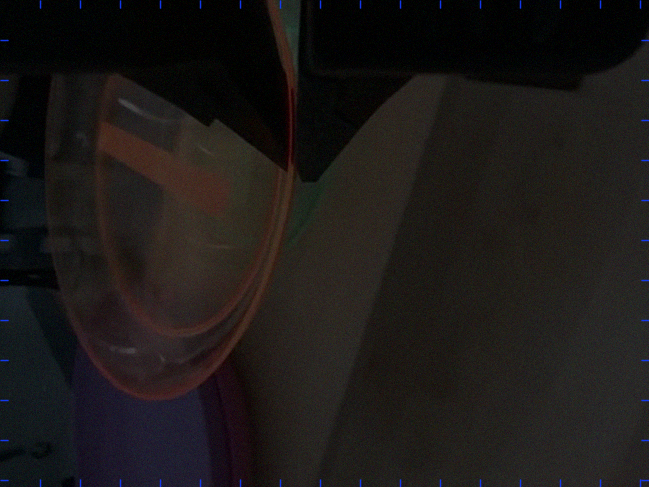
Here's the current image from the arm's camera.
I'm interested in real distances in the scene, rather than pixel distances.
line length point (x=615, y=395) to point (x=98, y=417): 34 cm
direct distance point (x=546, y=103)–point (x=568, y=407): 19 cm
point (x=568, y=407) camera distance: 26 cm
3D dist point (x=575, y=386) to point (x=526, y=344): 4 cm
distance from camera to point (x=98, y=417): 32 cm
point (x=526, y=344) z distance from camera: 28 cm
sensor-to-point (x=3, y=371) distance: 389 cm
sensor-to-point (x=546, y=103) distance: 28 cm
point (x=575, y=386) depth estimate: 26 cm
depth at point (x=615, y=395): 24 cm
